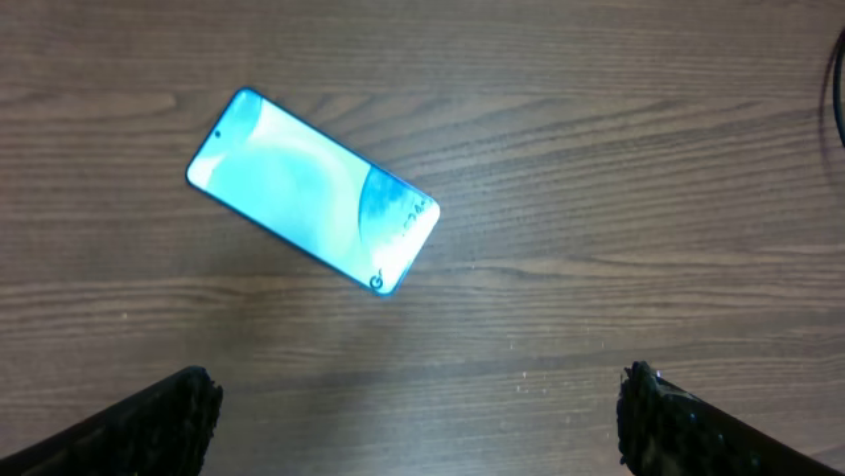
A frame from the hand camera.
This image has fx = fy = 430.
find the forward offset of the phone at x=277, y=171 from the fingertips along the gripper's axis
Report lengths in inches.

About 7.9 inches

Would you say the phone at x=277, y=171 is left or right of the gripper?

Left

